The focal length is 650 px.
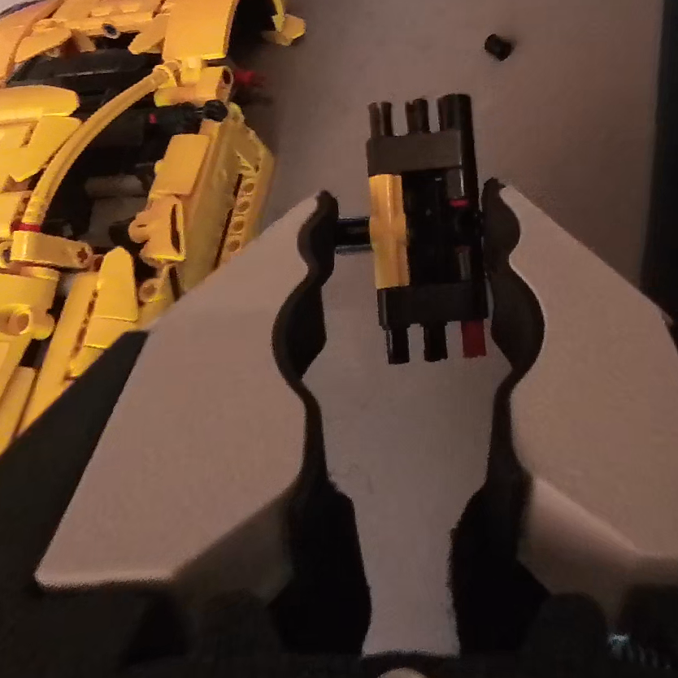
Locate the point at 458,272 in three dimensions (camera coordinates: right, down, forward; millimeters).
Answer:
(27, -15, 138)

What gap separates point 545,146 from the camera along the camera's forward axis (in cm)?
21.3

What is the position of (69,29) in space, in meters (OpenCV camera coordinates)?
(-0.102, -0.121, 0.254)

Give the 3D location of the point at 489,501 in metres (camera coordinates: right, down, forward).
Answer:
(0.042, 0.043, 0.180)

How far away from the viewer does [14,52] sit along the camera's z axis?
10.10 inches

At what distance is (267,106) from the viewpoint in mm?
265

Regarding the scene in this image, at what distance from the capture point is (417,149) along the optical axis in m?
0.133

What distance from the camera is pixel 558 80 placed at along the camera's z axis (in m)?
0.220

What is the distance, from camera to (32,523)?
0.244 feet

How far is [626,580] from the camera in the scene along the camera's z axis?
64 millimetres

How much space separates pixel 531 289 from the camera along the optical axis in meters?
0.098

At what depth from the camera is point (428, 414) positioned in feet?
0.646
